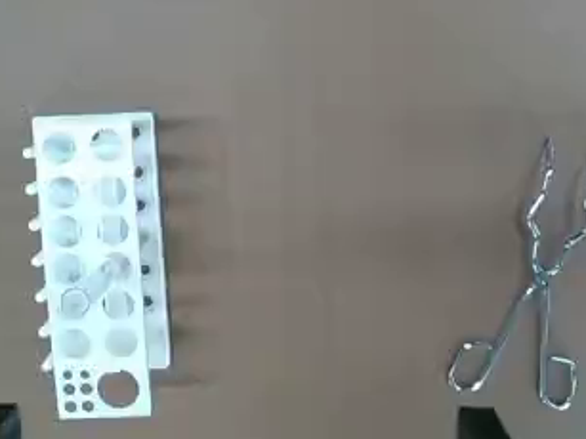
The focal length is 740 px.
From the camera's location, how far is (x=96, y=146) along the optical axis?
52.3cm

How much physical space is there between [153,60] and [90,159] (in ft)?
0.40

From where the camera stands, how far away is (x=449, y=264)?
636mm

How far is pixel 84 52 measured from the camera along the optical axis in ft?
1.96

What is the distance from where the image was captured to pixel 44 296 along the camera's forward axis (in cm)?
55.1

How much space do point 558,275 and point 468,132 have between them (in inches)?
5.79

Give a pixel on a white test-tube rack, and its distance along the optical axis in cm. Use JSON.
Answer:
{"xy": [100, 262], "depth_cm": 53.6}

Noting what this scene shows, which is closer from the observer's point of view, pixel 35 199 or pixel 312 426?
pixel 35 199

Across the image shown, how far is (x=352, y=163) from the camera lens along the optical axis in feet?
2.03

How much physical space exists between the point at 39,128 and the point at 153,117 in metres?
0.11

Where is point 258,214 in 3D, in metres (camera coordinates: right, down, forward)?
(-0.029, -0.005, 0.626)

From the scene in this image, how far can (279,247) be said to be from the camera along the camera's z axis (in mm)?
632

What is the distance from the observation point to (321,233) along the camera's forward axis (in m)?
0.63

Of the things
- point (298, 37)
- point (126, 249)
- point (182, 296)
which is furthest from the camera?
point (182, 296)

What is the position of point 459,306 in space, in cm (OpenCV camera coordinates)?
(14.2, 7.4, 64.4)

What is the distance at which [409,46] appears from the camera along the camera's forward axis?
1.965 ft

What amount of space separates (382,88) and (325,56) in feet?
0.18
